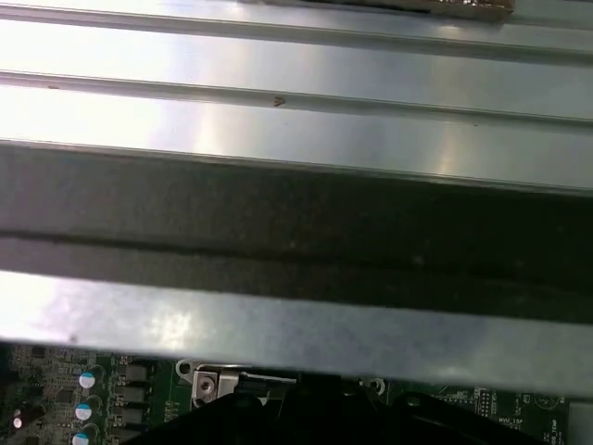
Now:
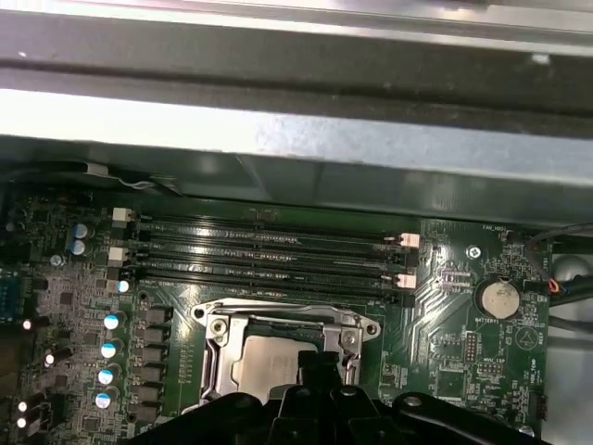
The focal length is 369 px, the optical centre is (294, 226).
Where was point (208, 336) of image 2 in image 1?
[194, 396]
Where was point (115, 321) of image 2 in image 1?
[91, 379]
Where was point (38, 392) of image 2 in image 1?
out of view
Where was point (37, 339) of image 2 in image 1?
[5, 397]
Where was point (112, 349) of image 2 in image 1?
[88, 411]
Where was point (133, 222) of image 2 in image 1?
hidden
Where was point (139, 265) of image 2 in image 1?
hidden
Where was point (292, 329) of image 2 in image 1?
[287, 387]
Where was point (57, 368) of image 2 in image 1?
[28, 430]
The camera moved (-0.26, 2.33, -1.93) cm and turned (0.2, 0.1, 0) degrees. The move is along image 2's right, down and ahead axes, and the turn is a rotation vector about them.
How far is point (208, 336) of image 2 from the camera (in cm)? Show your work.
In image 1: (194, 396)
Lens distortion: small
With the camera's turn undone = (194, 396) rotated by (-0.2, -0.1, 0) degrees = (193, 398)
Parallax in y = 398 - 336 = 62 px
Pixels from centre = 398 - 226 = 172 px
Depth = (focal length × move down - pixels from centre × move ahead) / parallax = (369 × 2.33 - 172 × (-1.93)) / 62 = (859.77 - (-331.96)) / 62 = 1191.73 / 62 = 19.2 cm
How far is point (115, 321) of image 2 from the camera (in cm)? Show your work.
In image 1: (91, 379)
Lens distortion: small
With the camera's turn undone = (91, 379) rotated by (-0.2, -0.1, 0) degrees = (90, 381)
Parallax in y = 381 - 321 = 60 px
Pixels from centre = 381 - 226 = 155 px
Depth = (focal length × move down - pixels from centre × move ahead) / parallax = (369 × 2.33 - 155 × (-1.93)) / 60 = (859.77 - (-299.15)) / 60 = 1158.92 / 60 = 19.3 cm
